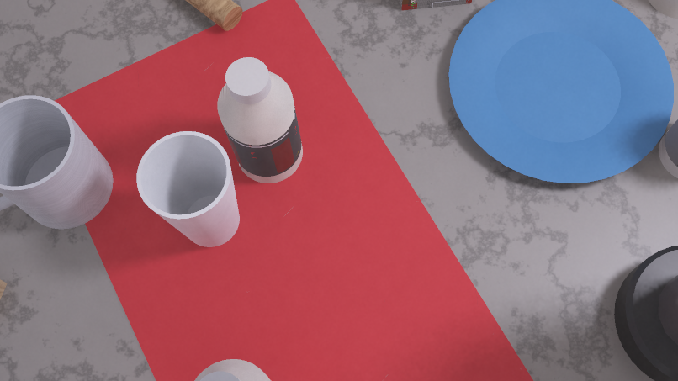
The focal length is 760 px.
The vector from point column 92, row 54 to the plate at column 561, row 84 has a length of 41.6 cm.
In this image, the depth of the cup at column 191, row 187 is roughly 60.9 cm.
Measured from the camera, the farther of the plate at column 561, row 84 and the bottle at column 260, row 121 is the plate.
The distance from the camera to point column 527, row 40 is 67.3 cm.
